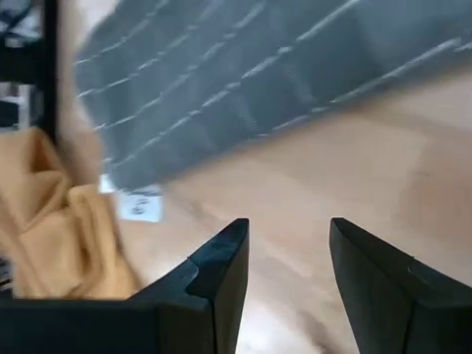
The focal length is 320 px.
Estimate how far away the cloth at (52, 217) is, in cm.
37.1
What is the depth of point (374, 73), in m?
0.120
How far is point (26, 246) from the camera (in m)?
0.339
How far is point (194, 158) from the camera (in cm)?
19.6
